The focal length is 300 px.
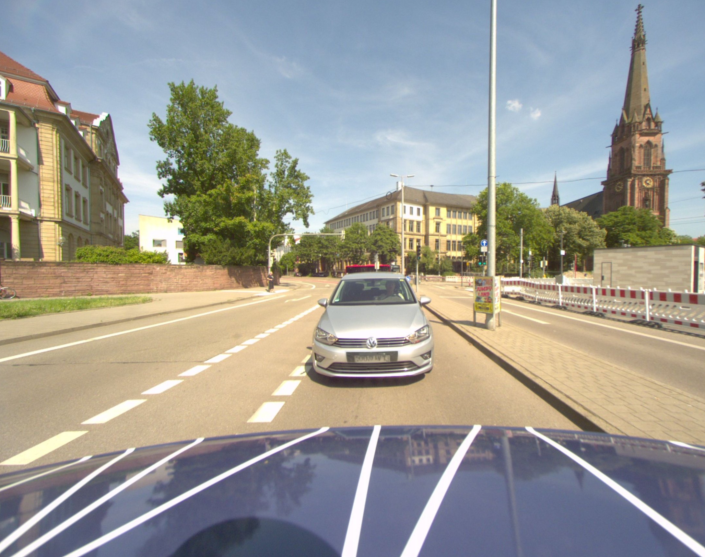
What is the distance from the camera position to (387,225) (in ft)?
218

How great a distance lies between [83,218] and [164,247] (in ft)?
145

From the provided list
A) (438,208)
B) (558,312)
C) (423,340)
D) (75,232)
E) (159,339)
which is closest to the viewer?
(423,340)

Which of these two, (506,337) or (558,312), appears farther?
(558,312)

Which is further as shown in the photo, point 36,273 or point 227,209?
point 227,209

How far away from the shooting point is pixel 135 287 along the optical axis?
74.2 feet

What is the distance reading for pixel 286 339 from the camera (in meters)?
8.02

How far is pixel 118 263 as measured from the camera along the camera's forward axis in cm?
2181

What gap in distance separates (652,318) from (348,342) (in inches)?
494

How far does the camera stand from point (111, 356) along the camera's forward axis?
22.6ft

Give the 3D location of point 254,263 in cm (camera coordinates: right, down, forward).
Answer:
(-1087, -175, 3477)

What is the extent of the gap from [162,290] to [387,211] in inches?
2350

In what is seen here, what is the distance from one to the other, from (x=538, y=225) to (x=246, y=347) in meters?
61.6

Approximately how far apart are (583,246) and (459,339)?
230 ft

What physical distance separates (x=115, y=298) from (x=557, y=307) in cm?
2315

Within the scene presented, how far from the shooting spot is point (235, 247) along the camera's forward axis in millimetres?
28919

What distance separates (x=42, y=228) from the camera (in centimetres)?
2834

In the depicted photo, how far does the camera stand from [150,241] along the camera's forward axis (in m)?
75.9

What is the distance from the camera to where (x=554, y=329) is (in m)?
7.92

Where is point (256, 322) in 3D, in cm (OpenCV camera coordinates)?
(-335, 158, 1091)

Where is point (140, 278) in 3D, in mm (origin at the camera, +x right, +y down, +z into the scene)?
(-15149, 28, 22883)

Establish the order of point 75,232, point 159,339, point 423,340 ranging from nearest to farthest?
point 423,340
point 159,339
point 75,232

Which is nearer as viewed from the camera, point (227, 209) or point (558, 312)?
point (558, 312)
